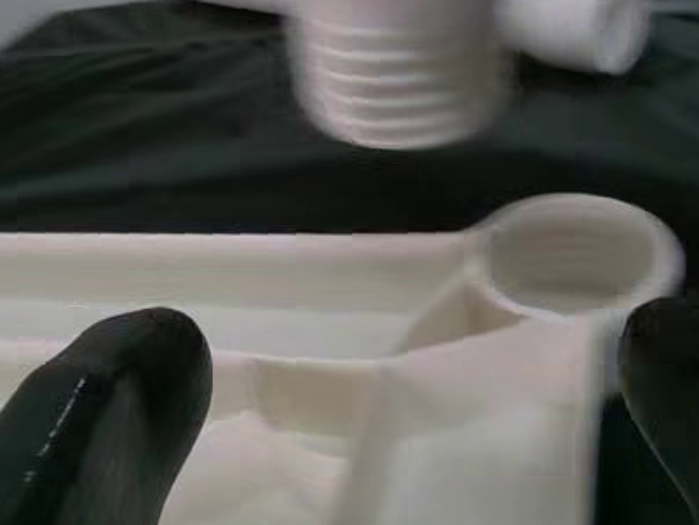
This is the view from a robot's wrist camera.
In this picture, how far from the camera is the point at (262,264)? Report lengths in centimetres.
23.4 cm.
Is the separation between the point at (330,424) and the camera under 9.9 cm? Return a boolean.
False
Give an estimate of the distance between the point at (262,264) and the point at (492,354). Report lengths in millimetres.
91 mm.
